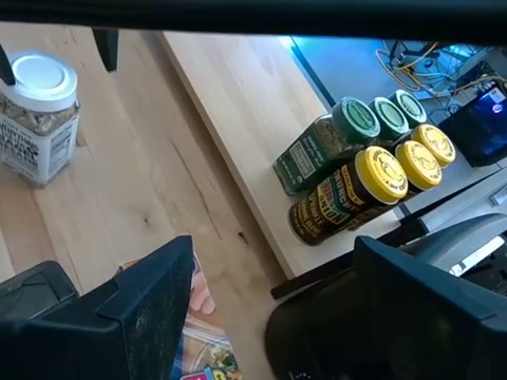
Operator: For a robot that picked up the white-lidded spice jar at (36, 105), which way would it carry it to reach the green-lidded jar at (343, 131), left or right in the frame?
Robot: right
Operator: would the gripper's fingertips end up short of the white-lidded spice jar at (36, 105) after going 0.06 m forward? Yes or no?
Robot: yes
